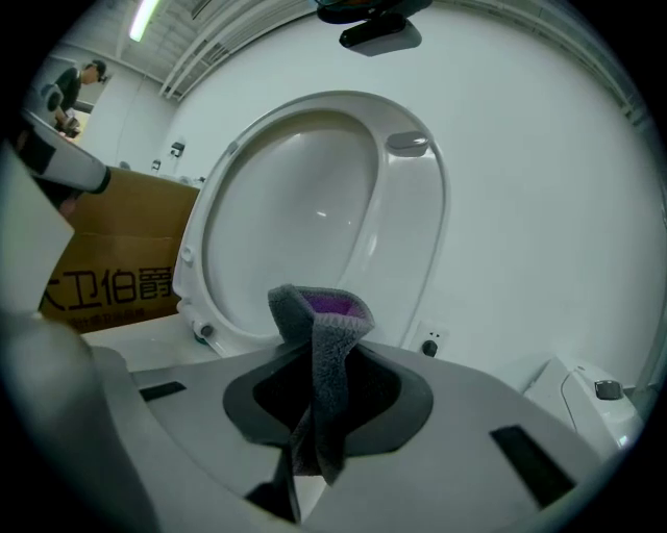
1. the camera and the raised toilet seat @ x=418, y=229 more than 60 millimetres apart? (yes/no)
Yes.
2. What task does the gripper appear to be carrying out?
The gripper appears to be holding a grey cloth in front of a toilet, probably in order to wipe it clean.
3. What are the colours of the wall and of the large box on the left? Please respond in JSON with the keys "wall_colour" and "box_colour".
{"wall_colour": "white", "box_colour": "brown"}
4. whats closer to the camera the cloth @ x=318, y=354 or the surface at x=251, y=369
surface at x=251, y=369
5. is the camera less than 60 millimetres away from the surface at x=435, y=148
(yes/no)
No.
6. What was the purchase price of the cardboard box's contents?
The purchase price of the box's contents cannot be determined from the photo.
